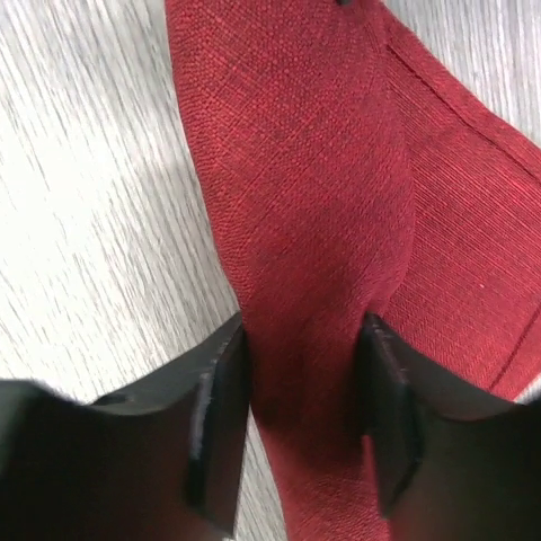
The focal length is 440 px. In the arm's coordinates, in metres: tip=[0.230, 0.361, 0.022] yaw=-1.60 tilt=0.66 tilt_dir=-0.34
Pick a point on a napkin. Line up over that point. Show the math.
Napkin: pixel (326, 168)
Going straight down, the gripper lands at: (307, 323)
Error right in the picture ≈ 0.000 m
Error up in the picture ≈ 0.052 m
Picture right, in the arm's axes = (cos(yaw), sin(yaw)) = (cos(-1.60), sin(-1.60)) = (-0.029, -1.000)
Picture up, in the arm's axes = (-sin(yaw), cos(yaw)) = (1.000, -0.029)
Move = error right · picture right + error up · picture up = 0.000 · (-0.029, -1.000) + 0.052 · (1.000, -0.029) = (0.052, -0.002) m
Goal = tip + move = (0.230, 0.361) + (0.052, -0.002) = (0.282, 0.359) m
Length of the move = √(0.052² + (-0.002)²) = 0.052 m
Lined up to begin with (within 0.02 m)? 0.052 ≥ 0.02, so no
